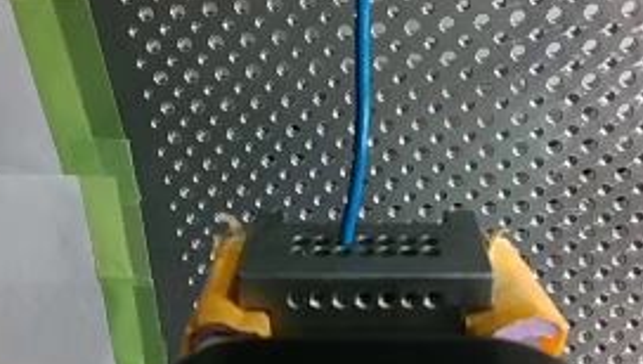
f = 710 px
How far into the scene is the surface at (284,202), counting from the camera? I need it in cm. Return JSON.

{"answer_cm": 47.6}

Let me know the depth of the surface at (79,67). I need it in cm. Return JSON.

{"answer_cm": 45.9}

Please identify which of the surface at (485,95) and the surface at (5,190) is nearest the camera. Return JSON.

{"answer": "surface at (485,95)"}

From the surface at (485,95), how far is the surface at (388,131)? I need it in cm. Return JSON.

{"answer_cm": 6.3}

From the camera, how far is the surface at (13,128)? I need it in cm. Return JSON.

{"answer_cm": 48.7}

